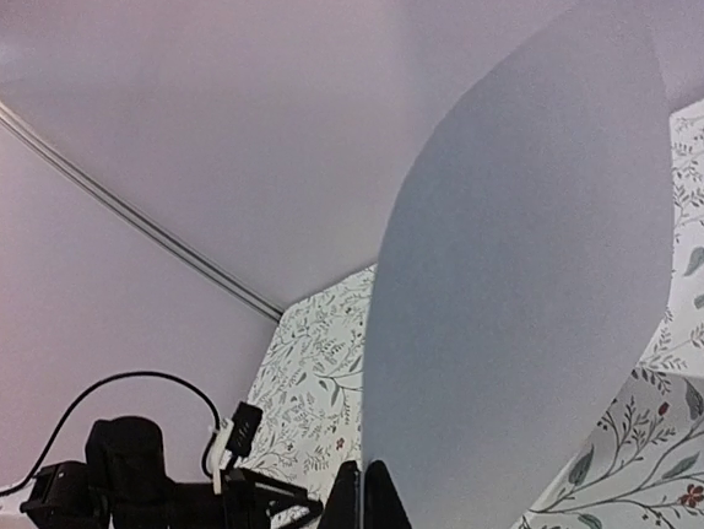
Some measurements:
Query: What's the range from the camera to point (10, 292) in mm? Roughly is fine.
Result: ~639mm
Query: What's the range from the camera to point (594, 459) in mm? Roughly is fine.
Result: ~248mm
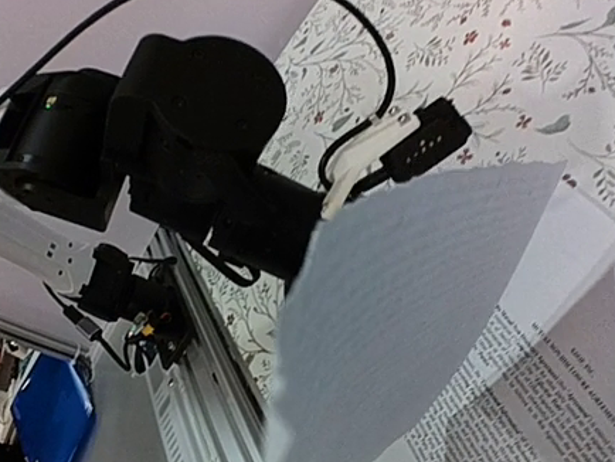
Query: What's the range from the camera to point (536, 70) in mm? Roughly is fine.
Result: ~336mm
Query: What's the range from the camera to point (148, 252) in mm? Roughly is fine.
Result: ~827mm
